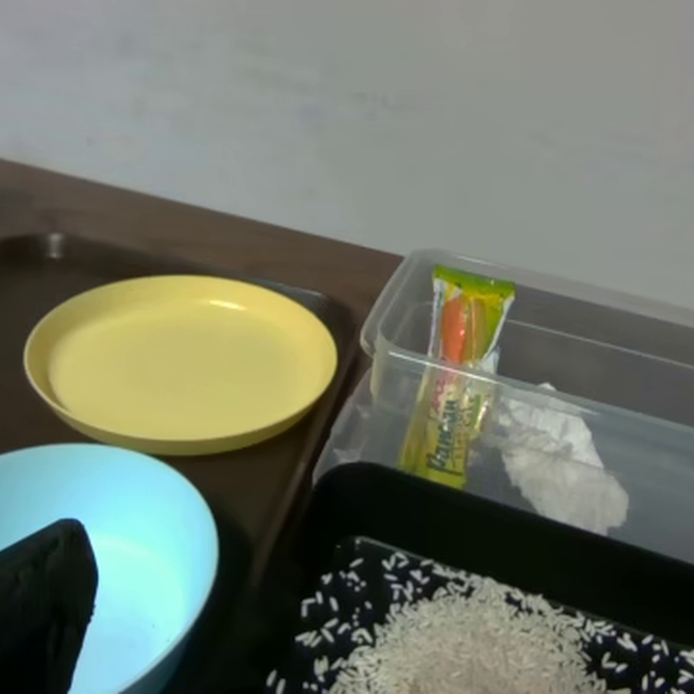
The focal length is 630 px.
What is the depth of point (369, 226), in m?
0.61
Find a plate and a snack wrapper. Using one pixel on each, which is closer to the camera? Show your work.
Plate: pixel (184, 363), depth: about 40.3 cm
Snack wrapper: pixel (475, 297), depth: about 35.0 cm
Compare the depths: 35.0 < 40.3
Closer to the camera: snack wrapper
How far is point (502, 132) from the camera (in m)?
0.54
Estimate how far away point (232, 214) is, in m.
0.64
